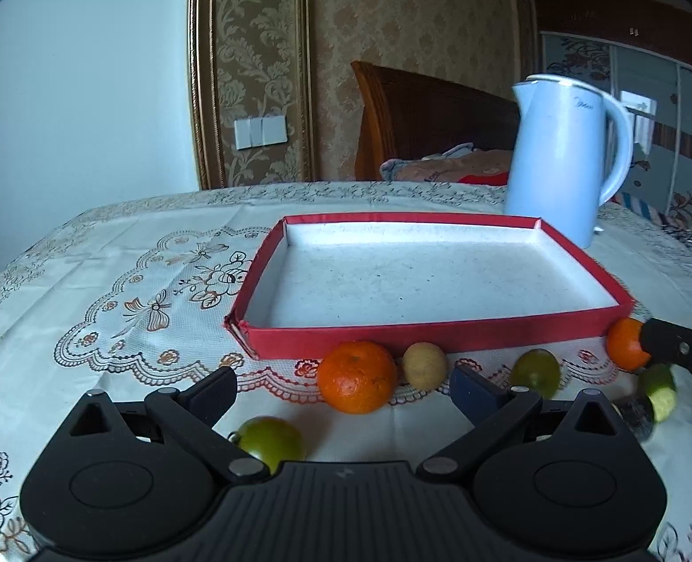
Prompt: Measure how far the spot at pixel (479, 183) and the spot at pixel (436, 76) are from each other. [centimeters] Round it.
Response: A straight line from the spot at pixel (479, 183) to the spot at pixel (436, 76) would be 81 cm long.

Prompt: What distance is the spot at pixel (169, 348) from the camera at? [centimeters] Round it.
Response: Seen from the camera, the spot at pixel (169, 348) lies at a depth of 22 cm.

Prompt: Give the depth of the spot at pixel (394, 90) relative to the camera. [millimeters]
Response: The depth of the spot at pixel (394, 90) is 1171 mm.

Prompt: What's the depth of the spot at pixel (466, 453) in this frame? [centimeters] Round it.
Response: In camera coordinates, the spot at pixel (466, 453) has a depth of 6 cm.

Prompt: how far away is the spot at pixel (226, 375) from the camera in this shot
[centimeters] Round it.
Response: Seen from the camera, the spot at pixel (226, 375) lies at a depth of 12 cm.

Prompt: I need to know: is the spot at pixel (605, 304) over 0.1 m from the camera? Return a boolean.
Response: true

